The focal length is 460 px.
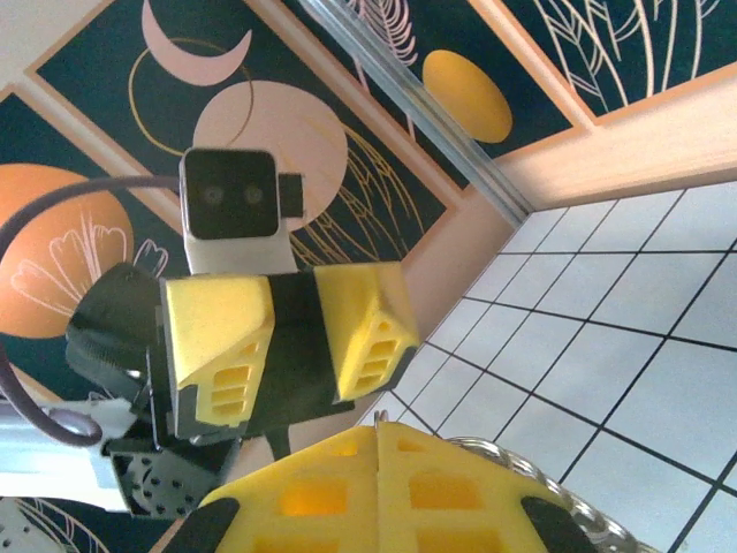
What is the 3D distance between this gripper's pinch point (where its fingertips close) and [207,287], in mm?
71

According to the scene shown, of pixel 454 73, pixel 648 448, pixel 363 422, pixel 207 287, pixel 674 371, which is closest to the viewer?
pixel 207 287

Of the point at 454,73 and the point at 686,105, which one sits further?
the point at 454,73

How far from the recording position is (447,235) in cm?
83.4

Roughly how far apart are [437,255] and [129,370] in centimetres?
64.0

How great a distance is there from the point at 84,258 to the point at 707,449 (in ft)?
2.576

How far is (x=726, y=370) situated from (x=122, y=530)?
826mm

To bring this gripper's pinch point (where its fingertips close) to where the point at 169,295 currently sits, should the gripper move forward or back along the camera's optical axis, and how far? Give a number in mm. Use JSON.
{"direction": "forward", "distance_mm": 44}

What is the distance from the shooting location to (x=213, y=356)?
0.419ft

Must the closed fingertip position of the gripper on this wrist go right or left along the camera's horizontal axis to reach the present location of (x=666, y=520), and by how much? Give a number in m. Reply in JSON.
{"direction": "right", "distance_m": 0.193}

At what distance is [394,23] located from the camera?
694 millimetres

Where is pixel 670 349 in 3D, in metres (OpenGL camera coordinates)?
(0.258, -0.058, -0.384)

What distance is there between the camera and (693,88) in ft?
1.466

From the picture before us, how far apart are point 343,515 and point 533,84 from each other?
0.647m

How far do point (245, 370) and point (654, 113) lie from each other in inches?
21.64

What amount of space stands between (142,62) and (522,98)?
1.888 feet

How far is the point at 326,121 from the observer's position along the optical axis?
0.773 m

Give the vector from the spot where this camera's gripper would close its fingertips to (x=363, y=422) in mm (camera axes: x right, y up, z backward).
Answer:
(-10, -197, -655)

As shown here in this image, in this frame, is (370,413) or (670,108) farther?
(370,413)

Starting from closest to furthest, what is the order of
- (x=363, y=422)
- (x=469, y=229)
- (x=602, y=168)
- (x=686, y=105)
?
(x=686, y=105)
(x=602, y=168)
(x=363, y=422)
(x=469, y=229)

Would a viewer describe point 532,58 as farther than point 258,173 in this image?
Yes

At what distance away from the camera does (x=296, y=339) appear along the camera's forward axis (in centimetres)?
20.3

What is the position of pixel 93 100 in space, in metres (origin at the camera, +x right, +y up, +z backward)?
(-0.417, 0.274, -0.685)

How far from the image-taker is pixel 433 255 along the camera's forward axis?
0.829 metres

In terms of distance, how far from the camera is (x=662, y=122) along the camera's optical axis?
1.648 ft

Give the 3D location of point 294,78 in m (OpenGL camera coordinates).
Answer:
(-0.123, 0.338, -0.757)

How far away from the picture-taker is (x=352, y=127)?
78.4 cm
